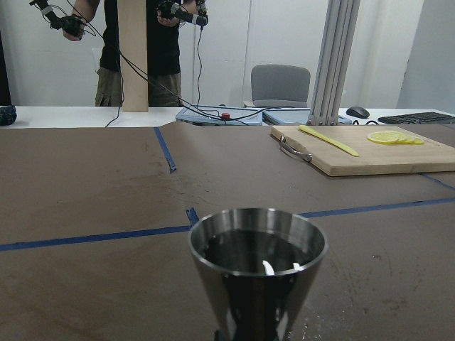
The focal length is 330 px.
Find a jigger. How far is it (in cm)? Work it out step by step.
Location: (254, 298)
Opposite edges: (199, 274), (315, 274)
Apparent size = 315 - 199 = 116 px
Actual size ≈ 6.1 cm
Depth = focal length · actual size / apparent size = 330 · 6.1 / 116 = 17.4 cm
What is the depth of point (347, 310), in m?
0.256
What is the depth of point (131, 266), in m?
0.286
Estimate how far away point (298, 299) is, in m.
0.175
